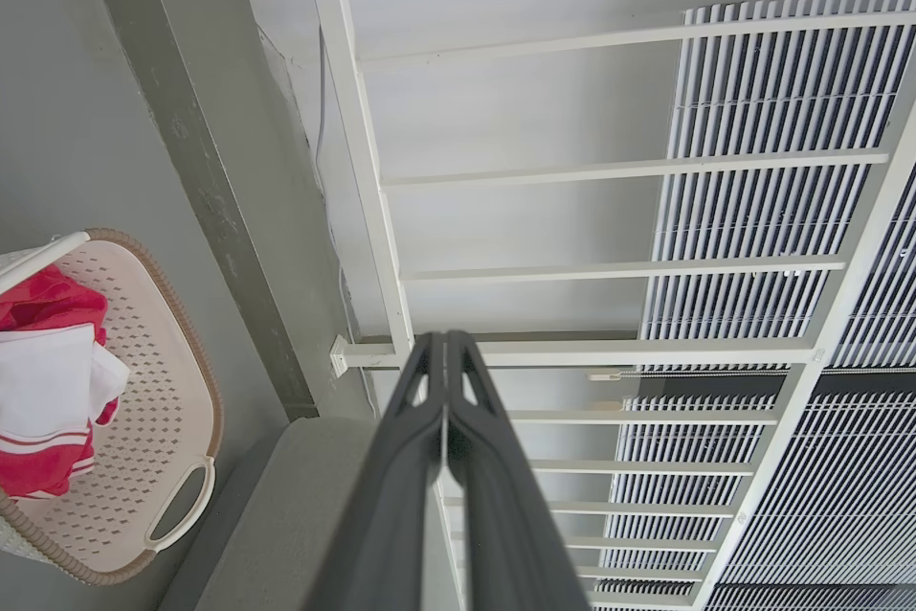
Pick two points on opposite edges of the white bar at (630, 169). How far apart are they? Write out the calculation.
Physical size ≈ 80.0 cm
Opposite edges: (382, 184), (887, 154)
Apparent size = sqrt((887 - 382)^2 + (184 - 154)^2) = 506 px
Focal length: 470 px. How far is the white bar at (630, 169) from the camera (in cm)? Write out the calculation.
Depth = focal length * physical size / apparent size = 470 * 80.0 / 506 = 74.3 cm
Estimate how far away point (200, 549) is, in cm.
62.6
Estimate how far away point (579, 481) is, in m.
1.287
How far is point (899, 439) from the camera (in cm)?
106.1
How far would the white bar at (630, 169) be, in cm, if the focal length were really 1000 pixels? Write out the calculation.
Depth = focal length * physical size / apparent size = 1000 * 80.0 / 506 = 158.1 cm
